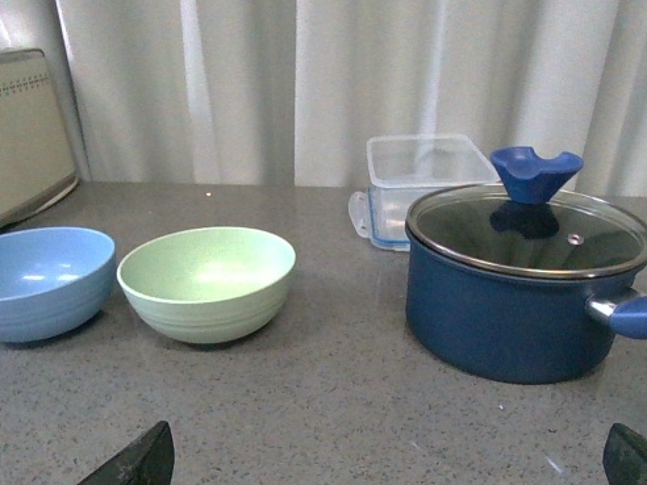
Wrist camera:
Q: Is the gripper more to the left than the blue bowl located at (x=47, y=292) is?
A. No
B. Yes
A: A
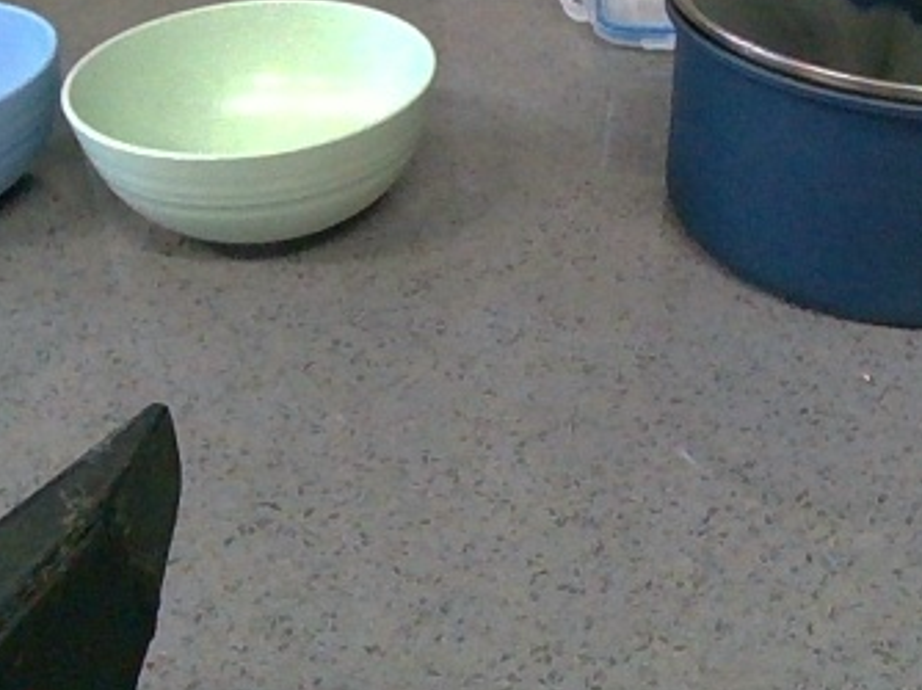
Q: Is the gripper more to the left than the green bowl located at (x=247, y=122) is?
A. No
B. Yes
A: A
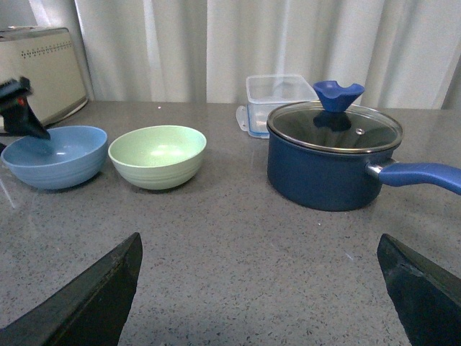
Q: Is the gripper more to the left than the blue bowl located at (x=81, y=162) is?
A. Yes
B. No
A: B
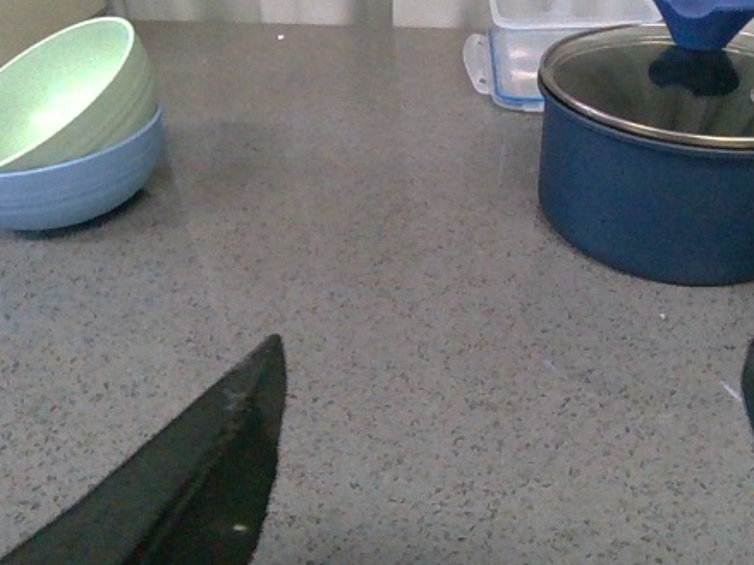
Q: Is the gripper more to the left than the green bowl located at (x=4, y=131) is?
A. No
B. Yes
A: A
